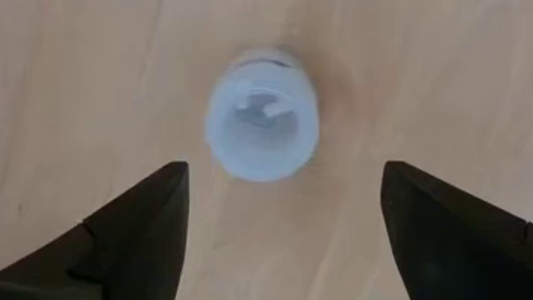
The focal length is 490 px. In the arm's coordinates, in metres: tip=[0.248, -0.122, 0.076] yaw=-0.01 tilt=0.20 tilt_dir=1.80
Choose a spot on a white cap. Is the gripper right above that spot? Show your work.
White cap: pixel (262, 108)
Spot straight below the gripper: (280, 159)
Offset right in the picture: about -0.004 m
Offset up in the picture: about 0.014 m
Picture right, in the arm's axes = (cos(yaw), sin(yaw)) = (cos(-0.01), sin(-0.01)) = (1.000, -0.010)
Picture up, in the arm's axes = (-sin(yaw), cos(yaw)) = (0.010, 1.000)
Move = offset right * picture right + offset up * picture up = -0.004 * (1.000, -0.010) + 0.014 * (0.010, 1.000) = (-0.004, 0.014) m
Target = tip + move = (0.248, -0.122) + (-0.004, 0.014) = (0.244, -0.108) m
Length of the move = sqrt((-0.004)^2 + 0.014^2) = 0.015 m
Lined up (within 0.02 m)? 0.015 < 0.02, so yes
